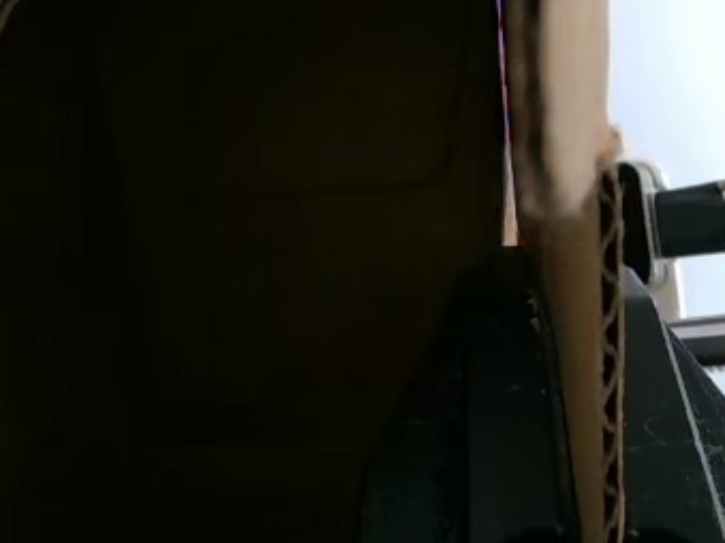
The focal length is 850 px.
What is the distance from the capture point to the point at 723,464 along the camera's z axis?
66 mm

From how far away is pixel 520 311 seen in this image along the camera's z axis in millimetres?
74

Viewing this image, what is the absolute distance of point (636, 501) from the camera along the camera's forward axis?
0.061 meters

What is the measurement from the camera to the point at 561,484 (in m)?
0.062

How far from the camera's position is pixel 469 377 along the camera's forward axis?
6.9 cm

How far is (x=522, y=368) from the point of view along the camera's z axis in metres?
0.070

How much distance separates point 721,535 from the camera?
0.192 ft

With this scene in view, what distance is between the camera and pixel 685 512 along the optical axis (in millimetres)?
60
